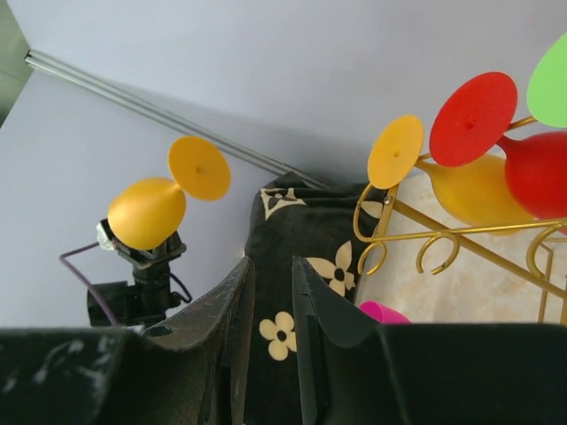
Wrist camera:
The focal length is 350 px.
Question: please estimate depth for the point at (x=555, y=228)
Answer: The depth is 17.6 cm.

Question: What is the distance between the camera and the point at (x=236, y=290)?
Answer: 10.3 cm.

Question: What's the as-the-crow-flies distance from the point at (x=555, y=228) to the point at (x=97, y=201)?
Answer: 93.4 cm or so.

